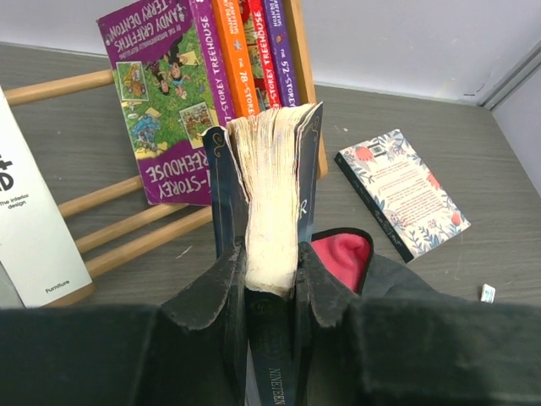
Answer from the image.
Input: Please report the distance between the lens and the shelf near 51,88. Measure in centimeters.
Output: 35.0 centimeters
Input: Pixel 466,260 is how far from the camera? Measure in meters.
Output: 0.555 meters
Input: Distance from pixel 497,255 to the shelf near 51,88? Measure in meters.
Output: 0.650 meters
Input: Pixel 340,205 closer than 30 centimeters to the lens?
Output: no
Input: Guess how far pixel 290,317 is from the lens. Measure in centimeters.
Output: 12.4 centimeters
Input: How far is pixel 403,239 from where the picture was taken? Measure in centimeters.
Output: 51.5 centimeters
